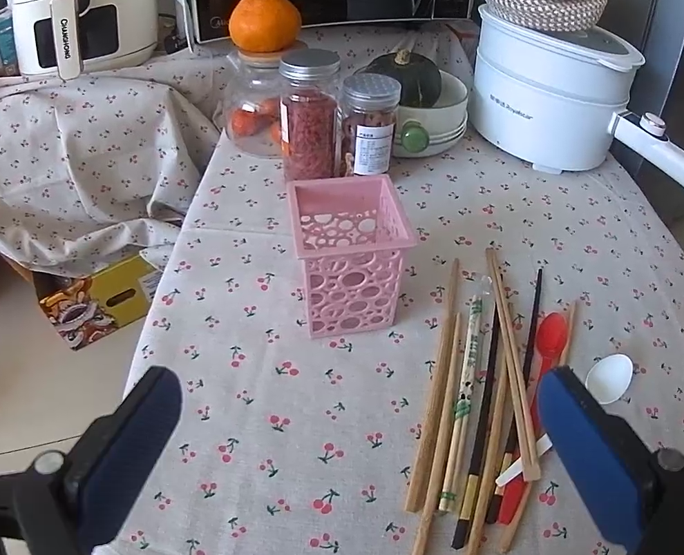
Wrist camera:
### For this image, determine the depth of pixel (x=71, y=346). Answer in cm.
63.7

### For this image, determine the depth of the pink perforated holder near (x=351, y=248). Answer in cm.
26.0

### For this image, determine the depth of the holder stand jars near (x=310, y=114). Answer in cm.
38.3

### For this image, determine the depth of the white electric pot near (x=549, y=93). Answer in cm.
41.3

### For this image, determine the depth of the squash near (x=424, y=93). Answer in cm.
46.3

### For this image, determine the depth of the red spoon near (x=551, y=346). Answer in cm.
31.5

